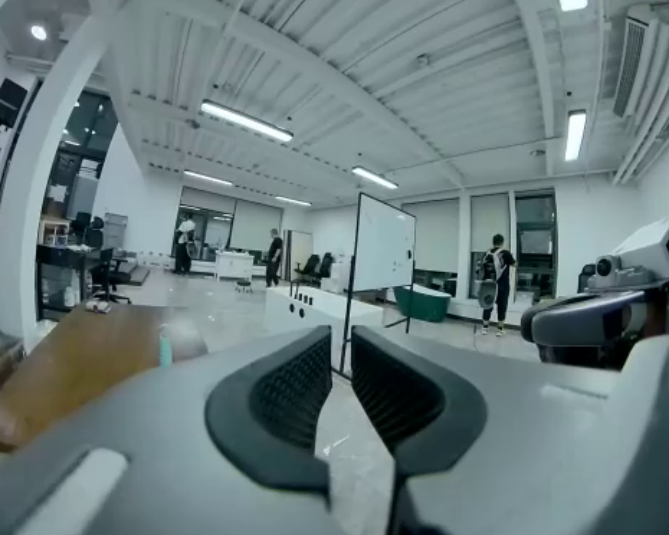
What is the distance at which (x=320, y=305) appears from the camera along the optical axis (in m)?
2.363

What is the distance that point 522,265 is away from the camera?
3246 mm

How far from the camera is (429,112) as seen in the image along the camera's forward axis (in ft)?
6.411

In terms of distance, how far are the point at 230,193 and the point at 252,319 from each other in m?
3.443

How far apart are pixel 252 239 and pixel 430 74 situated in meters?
4.869

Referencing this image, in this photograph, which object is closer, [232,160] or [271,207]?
[232,160]

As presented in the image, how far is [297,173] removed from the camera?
4358 millimetres

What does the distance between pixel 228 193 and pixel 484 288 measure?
19.322 feet

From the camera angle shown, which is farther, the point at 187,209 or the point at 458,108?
the point at 187,209

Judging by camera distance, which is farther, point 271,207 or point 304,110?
point 271,207

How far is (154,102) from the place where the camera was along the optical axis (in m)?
1.838

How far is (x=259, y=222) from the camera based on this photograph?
16.668 feet

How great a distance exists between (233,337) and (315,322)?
3.526ft

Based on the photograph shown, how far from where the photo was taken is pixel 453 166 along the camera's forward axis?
3.163 metres

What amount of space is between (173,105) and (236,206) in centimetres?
284.1

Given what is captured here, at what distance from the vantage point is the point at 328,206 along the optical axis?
18.584 feet

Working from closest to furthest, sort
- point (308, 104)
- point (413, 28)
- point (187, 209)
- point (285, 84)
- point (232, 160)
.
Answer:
1. point (413, 28)
2. point (285, 84)
3. point (308, 104)
4. point (232, 160)
5. point (187, 209)

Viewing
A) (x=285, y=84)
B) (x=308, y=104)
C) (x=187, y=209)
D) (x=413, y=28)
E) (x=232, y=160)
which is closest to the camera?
(x=413, y=28)

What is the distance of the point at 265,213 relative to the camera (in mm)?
5089

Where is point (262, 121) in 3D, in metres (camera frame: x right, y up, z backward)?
(-0.858, 1.655, -2.050)

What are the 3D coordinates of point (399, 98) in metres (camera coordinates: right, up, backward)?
(0.710, 1.784, -1.797)

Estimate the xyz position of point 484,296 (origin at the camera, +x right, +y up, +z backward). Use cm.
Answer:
(234.4, -55.7, -306.5)

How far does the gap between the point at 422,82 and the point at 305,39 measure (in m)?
1.185
